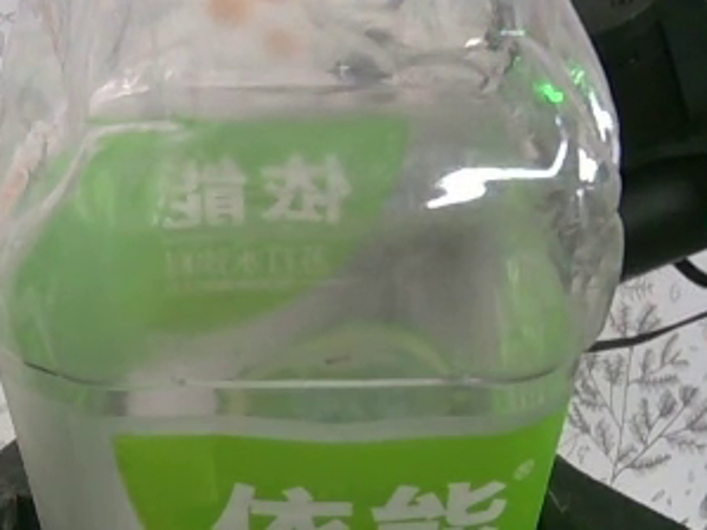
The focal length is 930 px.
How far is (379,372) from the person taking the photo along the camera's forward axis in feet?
0.247

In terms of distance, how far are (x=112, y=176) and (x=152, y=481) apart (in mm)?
27

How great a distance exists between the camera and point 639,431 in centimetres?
47.4

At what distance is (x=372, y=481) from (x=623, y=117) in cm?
26.2

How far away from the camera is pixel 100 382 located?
0.075m

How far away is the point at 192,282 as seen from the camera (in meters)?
0.073

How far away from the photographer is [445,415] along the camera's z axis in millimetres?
77

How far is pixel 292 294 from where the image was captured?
7.4 centimetres

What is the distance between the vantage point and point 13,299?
7.7 cm

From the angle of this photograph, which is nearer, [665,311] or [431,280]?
[431,280]

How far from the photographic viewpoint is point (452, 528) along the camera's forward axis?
84mm

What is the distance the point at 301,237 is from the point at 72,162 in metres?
0.021

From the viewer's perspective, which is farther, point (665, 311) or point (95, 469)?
point (665, 311)

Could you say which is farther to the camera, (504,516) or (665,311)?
(665,311)

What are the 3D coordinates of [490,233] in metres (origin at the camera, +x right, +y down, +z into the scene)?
(0.011, -0.003, 0.077)

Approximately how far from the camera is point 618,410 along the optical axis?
477 millimetres

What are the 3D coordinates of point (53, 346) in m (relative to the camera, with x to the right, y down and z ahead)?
(-0.025, 0.007, 0.075)

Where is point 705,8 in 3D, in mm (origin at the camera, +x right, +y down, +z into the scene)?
(106, -77, 290)
